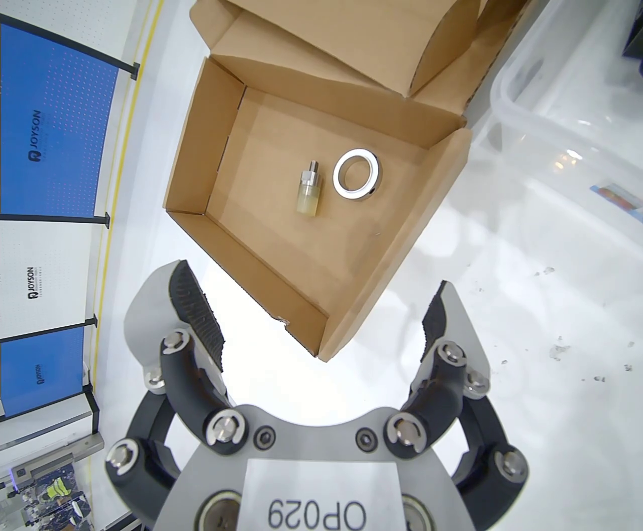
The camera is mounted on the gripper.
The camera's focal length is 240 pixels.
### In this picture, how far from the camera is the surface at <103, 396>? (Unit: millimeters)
About 2768 millimeters from the camera.

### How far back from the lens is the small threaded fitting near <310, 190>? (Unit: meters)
That's 0.27 meters.

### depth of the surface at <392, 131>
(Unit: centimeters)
Approximately 22 centimeters.

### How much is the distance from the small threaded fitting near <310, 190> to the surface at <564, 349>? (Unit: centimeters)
They're about 27 centimeters apart.

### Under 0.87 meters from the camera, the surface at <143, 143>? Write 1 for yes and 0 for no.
0

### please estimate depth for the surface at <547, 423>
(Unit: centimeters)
About 18 centimeters.

